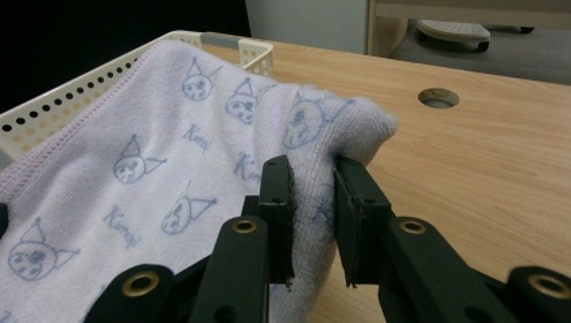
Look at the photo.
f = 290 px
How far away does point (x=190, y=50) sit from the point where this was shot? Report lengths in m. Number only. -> 0.174
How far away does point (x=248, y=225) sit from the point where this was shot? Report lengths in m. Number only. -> 0.071
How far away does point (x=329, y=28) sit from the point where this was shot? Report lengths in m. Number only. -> 1.442
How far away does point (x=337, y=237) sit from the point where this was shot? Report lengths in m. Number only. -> 0.089
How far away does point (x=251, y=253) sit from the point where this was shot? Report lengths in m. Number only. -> 0.060
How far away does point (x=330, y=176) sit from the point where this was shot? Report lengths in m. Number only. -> 0.093
